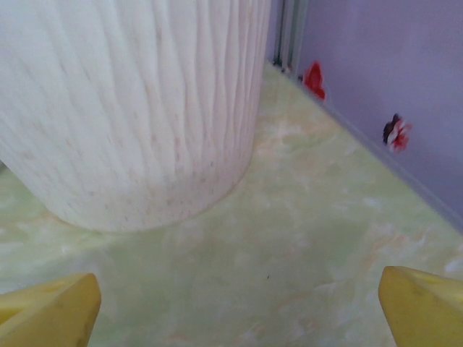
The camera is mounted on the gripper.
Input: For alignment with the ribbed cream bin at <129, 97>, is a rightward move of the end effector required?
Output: no
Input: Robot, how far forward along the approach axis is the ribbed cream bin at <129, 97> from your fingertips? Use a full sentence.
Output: Looking down the gripper's axis, the fingertips are behind the ribbed cream bin at <129, 97> by 6.6 cm.
